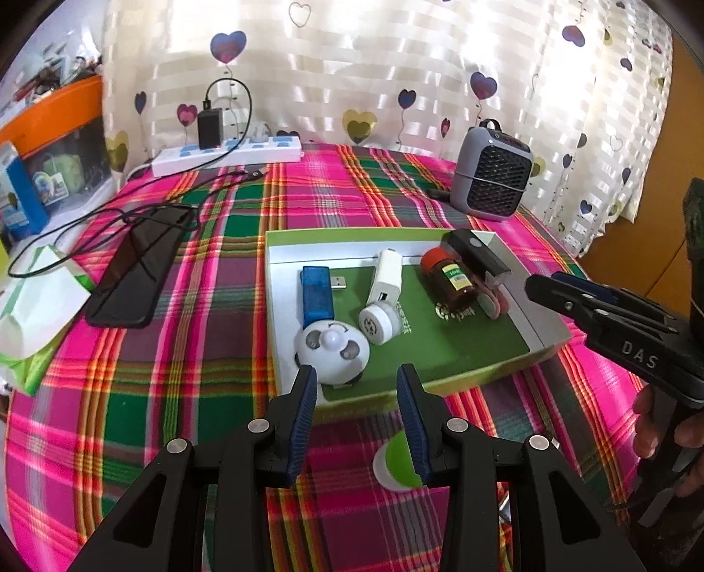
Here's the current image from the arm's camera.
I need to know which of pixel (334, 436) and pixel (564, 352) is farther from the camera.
pixel (564, 352)
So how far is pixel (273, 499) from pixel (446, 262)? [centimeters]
21.4 centimetres
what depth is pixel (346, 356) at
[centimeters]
16.1 centimetres
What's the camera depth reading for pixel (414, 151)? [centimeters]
54.9 centimetres
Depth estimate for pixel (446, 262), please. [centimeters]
22.5 centimetres
